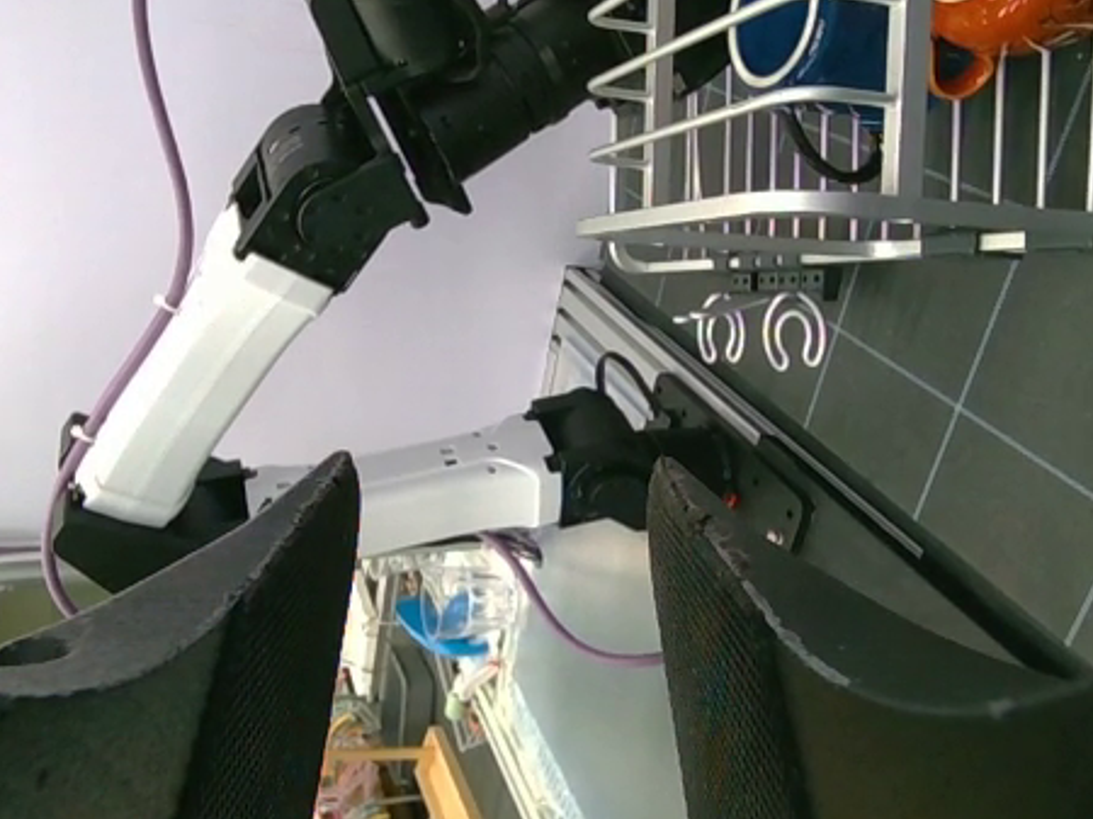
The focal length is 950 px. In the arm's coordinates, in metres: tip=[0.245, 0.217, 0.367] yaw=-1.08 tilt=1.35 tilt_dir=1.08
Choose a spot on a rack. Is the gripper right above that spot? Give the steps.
Rack: at (882, 212)
Where the gripper would land: right of the image
Error right in the image: about -0.067 m
Error up in the image: about 0.065 m
Image right, in the arm's axes = (cos(yaw), sin(yaw)) = (cos(-1.08), sin(-1.08)) = (0.471, -0.882)
Image up, in the arm's axes = (-sin(yaw), cos(yaw)) = (0.882, 0.471)
Move = error right * image right + error up * image up = -0.067 * (0.471, -0.882) + 0.065 * (0.882, 0.471) = (0.026, 0.090) m
Goal = tip + move = (0.245, 0.217) + (0.026, 0.090) = (0.271, 0.307) m
Distance to move = sqrt(0.026^2 + 0.090^2) = 0.094 m
Lined up (within 0.02 m)? 0.094 >= 0.02, so no
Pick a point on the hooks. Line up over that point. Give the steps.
Hooks: at (778, 341)
Where the gripper would land: right of the image
Error right in the image: about -0.304 m
Error up in the image: about 0.051 m
Image right, in the arm's axes = (cos(yaw), sin(yaw)) = (cos(-1.08), sin(-1.08)) = (0.471, -0.882)
Image up, in the arm's axes = (-sin(yaw), cos(yaw)) = (0.882, 0.471)
Move = error right * image right + error up * image up = -0.304 * (0.471, -0.882) + 0.051 * (0.882, 0.471) = (-0.098, 0.292) m
Goal = tip + move = (0.245, 0.217) + (-0.098, 0.292) = (0.147, 0.509) m
Distance to move = sqrt((-0.098)^2 + 0.292^2) = 0.308 m
Lined up before moving (within 0.02 m)? 0.308 >= 0.02, so no
